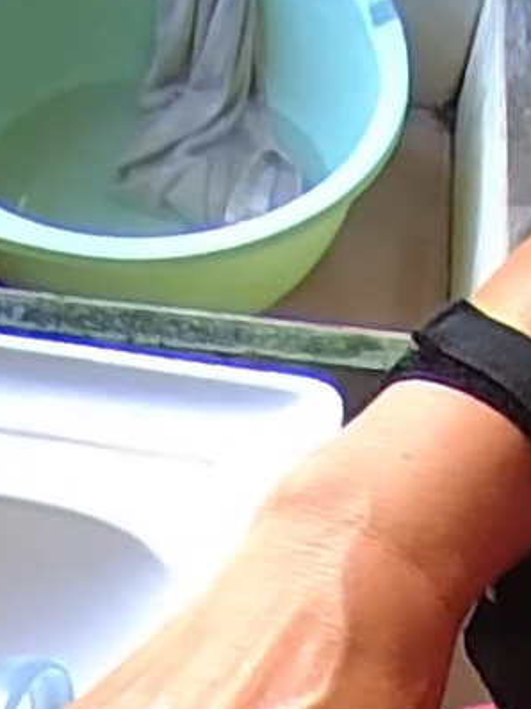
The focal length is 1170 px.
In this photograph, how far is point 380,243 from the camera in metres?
1.161

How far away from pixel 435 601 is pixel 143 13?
2.695 feet

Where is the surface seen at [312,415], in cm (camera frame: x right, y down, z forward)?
(2.7, 3.6, 67.9)

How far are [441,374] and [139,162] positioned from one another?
2.604ft

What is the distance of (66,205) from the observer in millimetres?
1042

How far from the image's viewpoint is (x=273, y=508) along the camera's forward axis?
0.298m

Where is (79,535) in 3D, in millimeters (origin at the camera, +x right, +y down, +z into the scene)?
(-107, 104, 663)

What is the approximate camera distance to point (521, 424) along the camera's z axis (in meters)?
0.304

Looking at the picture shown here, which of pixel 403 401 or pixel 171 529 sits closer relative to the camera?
pixel 403 401

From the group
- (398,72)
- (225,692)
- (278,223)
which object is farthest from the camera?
(398,72)

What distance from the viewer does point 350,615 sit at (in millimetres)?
265

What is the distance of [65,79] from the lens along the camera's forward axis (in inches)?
42.81

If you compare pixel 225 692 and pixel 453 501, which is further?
pixel 453 501

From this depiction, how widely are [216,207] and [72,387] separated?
370mm

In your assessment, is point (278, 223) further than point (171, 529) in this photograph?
Yes

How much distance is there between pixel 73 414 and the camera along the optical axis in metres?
0.685

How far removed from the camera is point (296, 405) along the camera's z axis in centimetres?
68.1

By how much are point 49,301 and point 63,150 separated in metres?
0.326

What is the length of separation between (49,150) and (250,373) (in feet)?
1.469

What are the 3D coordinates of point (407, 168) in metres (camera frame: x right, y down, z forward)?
(0.130, -0.171, 1.095)

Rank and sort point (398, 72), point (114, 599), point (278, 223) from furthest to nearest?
point (398, 72) → point (278, 223) → point (114, 599)

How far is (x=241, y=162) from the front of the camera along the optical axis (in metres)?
1.013

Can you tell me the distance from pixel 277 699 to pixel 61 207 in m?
0.845
